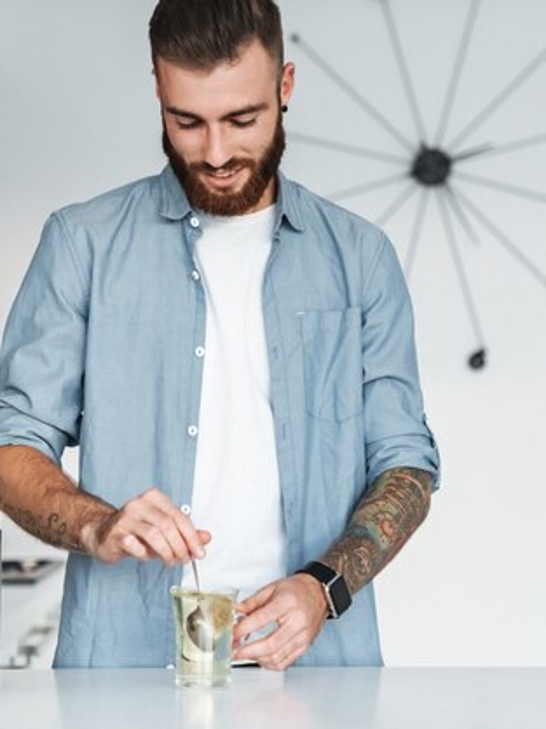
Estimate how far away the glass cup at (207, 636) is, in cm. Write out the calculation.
Edges: (203, 591), (203, 687)
True size ≈ 9.3 cm
Size in pixels = 687 - 591 = 96 px
Focal length ≈ 1440 px
Depth = focal length × true size / size in pixels = 1440 × 9.3 / 96 = 139.5 cm
